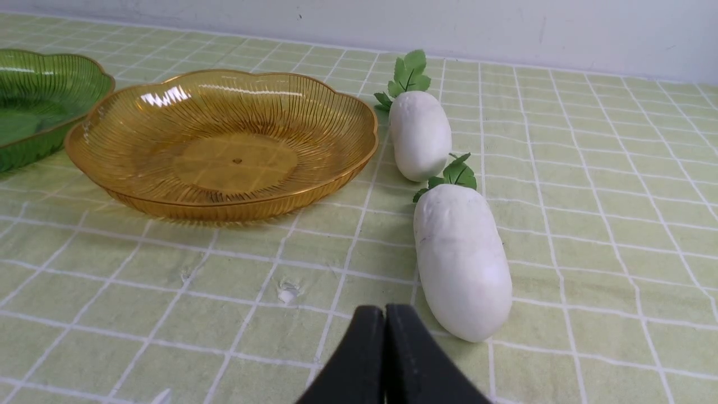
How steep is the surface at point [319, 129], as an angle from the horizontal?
Around 33 deg.
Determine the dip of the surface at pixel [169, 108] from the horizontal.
Around 41 deg.
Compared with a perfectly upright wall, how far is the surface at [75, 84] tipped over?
Around 54 deg.
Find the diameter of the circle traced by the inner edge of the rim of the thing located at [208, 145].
Around 23.1 cm.
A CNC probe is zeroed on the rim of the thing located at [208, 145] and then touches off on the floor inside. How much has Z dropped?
Around 4.1 cm.
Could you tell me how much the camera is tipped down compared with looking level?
Around 33 deg.
